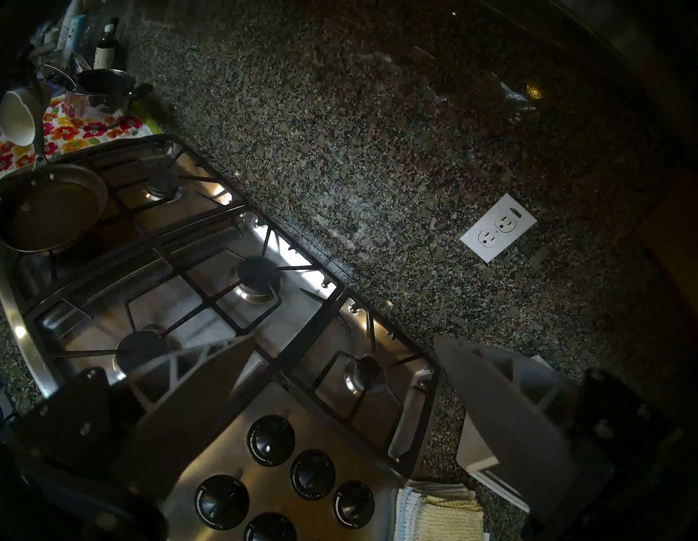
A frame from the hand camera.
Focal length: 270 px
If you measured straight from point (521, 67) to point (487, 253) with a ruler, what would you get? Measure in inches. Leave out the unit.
11.8
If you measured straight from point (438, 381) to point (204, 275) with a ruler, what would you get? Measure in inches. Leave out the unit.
19.3
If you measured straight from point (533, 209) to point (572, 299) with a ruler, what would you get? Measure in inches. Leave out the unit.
7.3
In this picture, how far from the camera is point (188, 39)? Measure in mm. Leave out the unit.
545
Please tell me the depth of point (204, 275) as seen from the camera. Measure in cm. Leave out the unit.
44.1
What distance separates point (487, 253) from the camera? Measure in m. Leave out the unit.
0.464
